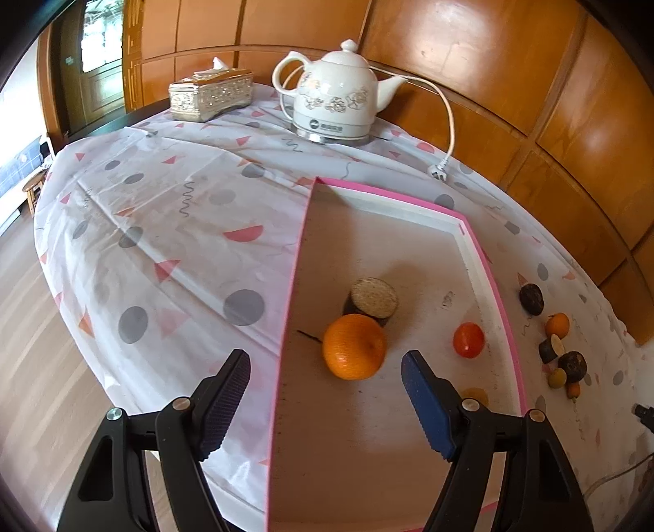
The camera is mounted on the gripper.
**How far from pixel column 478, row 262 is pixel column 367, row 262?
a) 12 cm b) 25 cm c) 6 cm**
a

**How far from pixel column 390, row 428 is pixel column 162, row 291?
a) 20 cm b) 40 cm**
a

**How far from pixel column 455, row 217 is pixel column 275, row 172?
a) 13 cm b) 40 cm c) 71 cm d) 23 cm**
d

